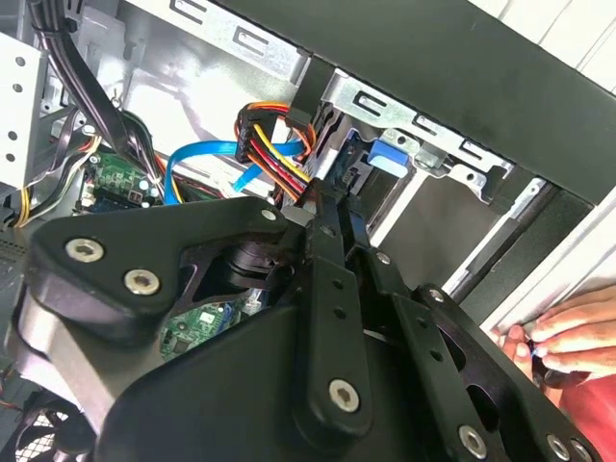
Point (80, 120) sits 25.5 centimeters from the camera.
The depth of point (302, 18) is 12.3 centimeters.
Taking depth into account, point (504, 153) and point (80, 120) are 25.7 centimeters apart.
